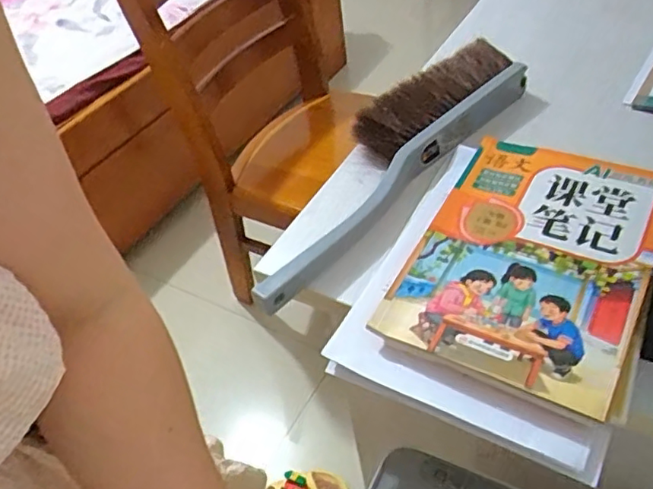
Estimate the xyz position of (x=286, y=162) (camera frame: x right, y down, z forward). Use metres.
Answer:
(-0.084, -0.175, 1.224)

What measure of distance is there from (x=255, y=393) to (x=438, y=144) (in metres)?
1.37

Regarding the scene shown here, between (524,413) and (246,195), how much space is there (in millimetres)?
843

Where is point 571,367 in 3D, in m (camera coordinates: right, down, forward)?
(0.176, 0.089, 0.404)

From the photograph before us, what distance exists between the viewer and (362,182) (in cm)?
63.2

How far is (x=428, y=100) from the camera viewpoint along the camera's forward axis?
2.117 feet

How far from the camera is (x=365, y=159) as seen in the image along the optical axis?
65.1 cm

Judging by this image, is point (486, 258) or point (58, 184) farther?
point (486, 258)

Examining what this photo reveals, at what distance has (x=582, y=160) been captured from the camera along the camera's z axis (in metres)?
0.53

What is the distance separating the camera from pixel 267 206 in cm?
115.5

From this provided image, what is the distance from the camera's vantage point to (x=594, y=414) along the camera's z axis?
379 mm

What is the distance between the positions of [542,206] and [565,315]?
0.385ft

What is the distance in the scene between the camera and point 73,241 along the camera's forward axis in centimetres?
29.7

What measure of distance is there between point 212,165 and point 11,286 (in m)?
0.98

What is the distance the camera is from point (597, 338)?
415 mm

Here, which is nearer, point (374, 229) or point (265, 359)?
point (374, 229)

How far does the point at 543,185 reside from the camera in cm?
52.3

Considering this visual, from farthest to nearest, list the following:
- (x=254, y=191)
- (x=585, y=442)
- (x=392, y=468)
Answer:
1. (x=254, y=191)
2. (x=392, y=468)
3. (x=585, y=442)

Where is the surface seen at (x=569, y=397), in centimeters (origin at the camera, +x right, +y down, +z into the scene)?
(16.9, 10.6, 39.0)

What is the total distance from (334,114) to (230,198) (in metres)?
0.34

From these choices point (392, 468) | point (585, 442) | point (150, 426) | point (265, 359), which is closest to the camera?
point (150, 426)

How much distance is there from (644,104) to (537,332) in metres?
0.37
